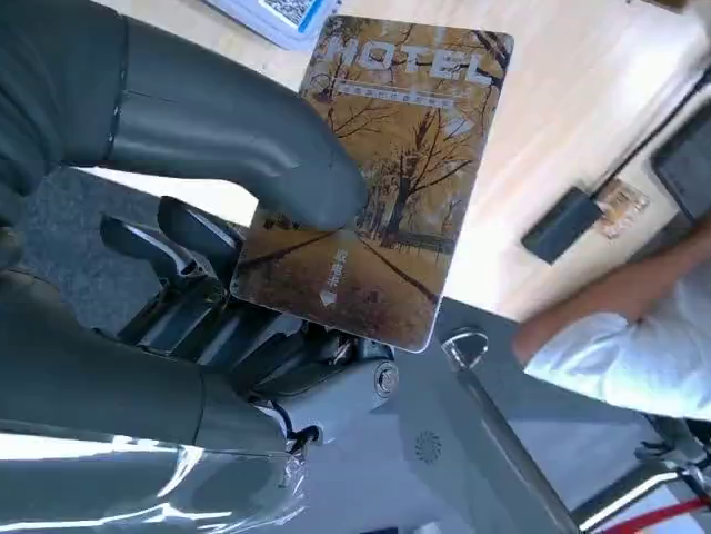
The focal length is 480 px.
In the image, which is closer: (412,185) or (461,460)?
(412,185)

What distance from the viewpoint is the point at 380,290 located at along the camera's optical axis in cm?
12.1

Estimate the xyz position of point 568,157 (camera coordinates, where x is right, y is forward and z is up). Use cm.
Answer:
(17.4, 39.2, 8.9)

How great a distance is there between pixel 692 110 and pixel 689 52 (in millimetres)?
63

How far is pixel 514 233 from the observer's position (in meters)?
0.431

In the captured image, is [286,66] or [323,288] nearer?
[323,288]

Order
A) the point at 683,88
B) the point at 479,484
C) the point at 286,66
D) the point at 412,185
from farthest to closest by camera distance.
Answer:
the point at 479,484 > the point at 683,88 > the point at 286,66 > the point at 412,185

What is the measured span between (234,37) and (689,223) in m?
0.546

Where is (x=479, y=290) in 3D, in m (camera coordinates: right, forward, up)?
(0.121, 0.471, -0.024)

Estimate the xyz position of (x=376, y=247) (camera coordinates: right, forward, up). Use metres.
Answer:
(0.005, 0.122, 0.005)

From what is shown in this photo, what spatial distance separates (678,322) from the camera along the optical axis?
520 mm

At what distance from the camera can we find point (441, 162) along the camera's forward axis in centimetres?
12.1

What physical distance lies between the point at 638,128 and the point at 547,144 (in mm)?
93

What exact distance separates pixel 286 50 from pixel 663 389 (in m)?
0.488

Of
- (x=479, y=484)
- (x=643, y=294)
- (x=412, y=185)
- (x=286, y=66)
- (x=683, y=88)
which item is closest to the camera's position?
(x=412, y=185)

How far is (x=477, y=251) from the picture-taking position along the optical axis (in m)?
0.428

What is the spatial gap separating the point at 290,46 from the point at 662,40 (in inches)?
11.11

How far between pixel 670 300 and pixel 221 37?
54.2 centimetres

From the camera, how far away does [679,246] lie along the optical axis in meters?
0.548

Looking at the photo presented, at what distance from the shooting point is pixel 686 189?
18.63 inches

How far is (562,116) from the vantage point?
35.7 cm

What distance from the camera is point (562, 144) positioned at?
1.240 ft
